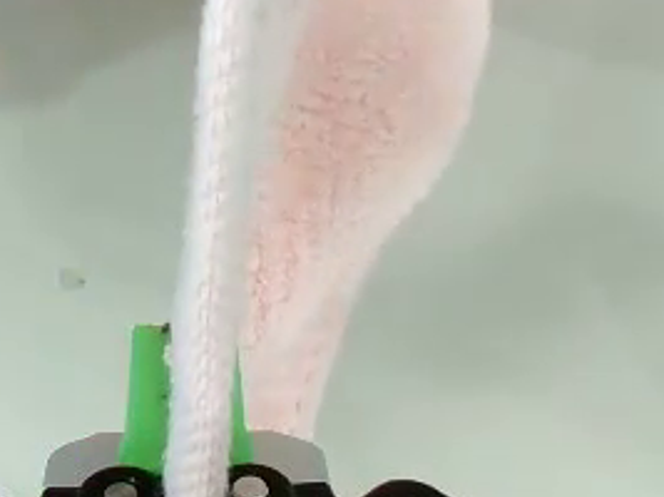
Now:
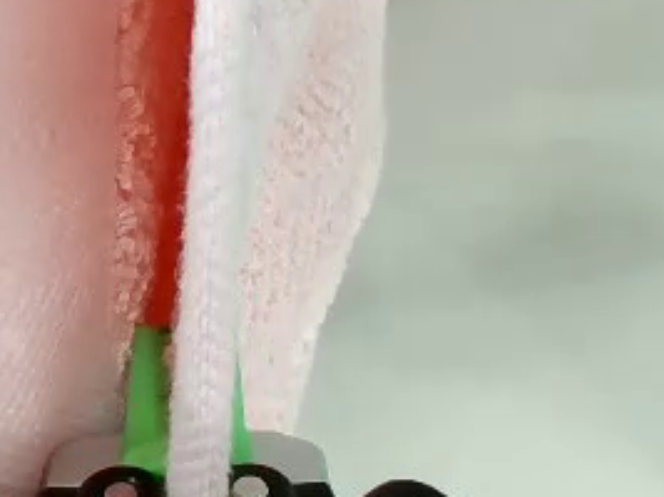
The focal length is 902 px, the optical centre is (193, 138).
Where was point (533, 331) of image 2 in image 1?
[535, 333]
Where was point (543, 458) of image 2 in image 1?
[545, 459]
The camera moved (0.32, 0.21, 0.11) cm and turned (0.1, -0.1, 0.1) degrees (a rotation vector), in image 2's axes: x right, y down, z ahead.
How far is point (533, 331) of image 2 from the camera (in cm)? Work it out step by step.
Same point in image 1: (535, 333)
Lens distortion: too large to triangulate
Estimated depth: about 51.3 cm
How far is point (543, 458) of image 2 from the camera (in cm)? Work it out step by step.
Same point in image 1: (545, 459)
Lens distortion: too large to triangulate
Estimated depth: about 53.6 cm
